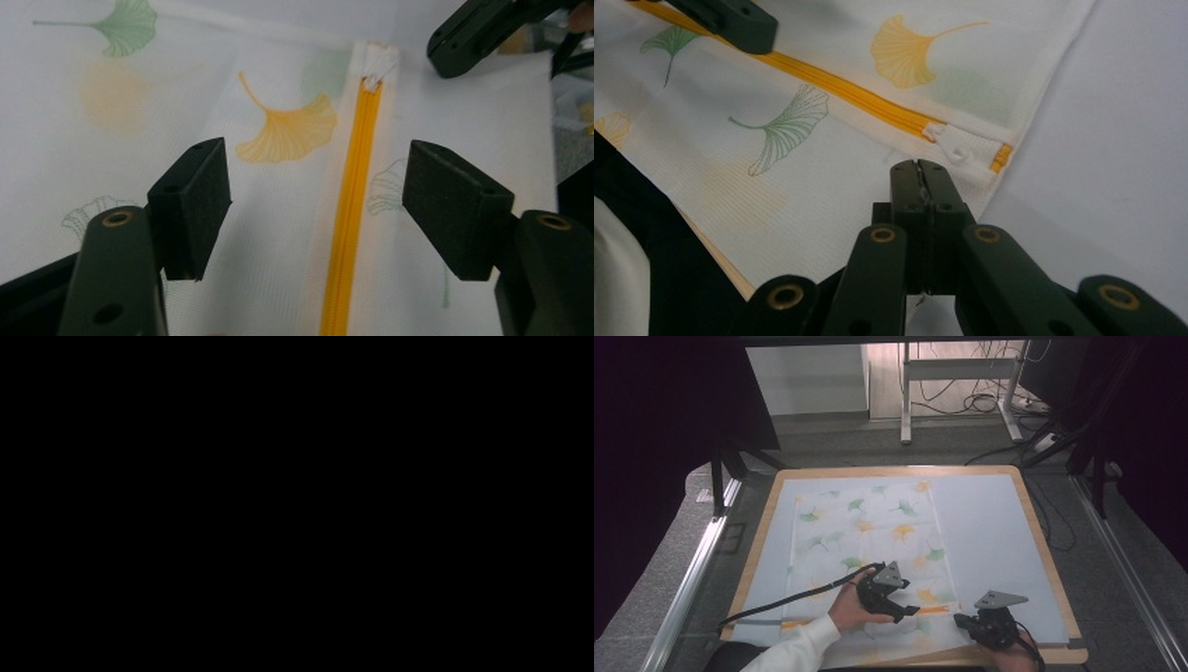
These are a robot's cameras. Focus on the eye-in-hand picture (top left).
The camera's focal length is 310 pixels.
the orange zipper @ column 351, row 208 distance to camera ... 13.2 cm
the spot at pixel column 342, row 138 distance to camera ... 14.9 cm
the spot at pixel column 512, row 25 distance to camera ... 14.0 cm
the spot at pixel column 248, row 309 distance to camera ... 11.0 cm
